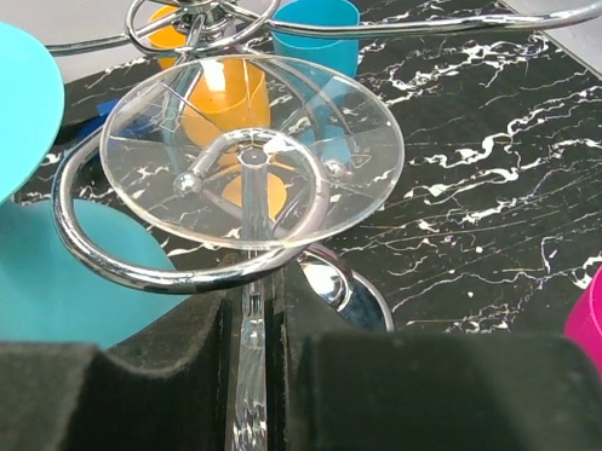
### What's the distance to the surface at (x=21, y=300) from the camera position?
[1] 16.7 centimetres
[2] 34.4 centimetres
[1]

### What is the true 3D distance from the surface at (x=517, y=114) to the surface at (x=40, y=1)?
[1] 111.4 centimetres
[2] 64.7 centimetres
[2]

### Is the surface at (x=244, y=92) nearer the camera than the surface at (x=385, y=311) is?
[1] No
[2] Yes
[2]

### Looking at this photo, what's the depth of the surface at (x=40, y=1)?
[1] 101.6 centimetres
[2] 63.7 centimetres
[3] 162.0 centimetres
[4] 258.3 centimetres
[2]

